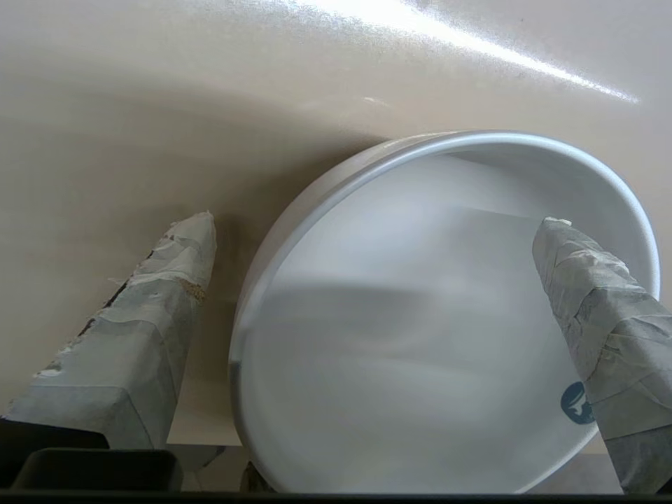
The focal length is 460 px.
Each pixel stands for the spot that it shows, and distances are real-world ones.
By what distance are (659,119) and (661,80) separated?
0.051ft

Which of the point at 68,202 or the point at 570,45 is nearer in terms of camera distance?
the point at 68,202

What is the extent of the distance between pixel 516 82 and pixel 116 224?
14.6 centimetres

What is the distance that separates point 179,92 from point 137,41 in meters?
0.017

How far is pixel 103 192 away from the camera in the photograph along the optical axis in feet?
0.462

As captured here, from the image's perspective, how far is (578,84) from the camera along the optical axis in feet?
0.556

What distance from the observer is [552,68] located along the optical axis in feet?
0.539

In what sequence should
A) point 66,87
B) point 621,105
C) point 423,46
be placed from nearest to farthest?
point 66,87
point 423,46
point 621,105

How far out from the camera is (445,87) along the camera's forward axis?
0.513 ft

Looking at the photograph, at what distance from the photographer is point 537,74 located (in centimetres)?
16.4

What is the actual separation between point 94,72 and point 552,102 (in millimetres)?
155

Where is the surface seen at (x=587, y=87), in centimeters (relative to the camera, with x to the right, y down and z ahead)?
(9.5, -6.2, 17.1)

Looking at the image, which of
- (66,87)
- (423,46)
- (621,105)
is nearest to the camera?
(66,87)

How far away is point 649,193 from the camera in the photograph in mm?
198

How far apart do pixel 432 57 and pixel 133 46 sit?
0.092m

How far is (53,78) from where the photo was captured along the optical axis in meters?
0.126

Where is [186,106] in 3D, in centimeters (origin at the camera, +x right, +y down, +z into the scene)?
(-4.5, -4.4, 13.8)

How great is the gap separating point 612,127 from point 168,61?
0.166m

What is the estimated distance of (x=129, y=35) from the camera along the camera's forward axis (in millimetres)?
127

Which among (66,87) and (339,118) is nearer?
(66,87)

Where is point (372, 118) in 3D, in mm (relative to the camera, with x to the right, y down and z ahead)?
(12, -45, 154)

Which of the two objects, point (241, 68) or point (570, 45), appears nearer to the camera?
point (241, 68)

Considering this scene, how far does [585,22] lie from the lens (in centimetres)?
16.1
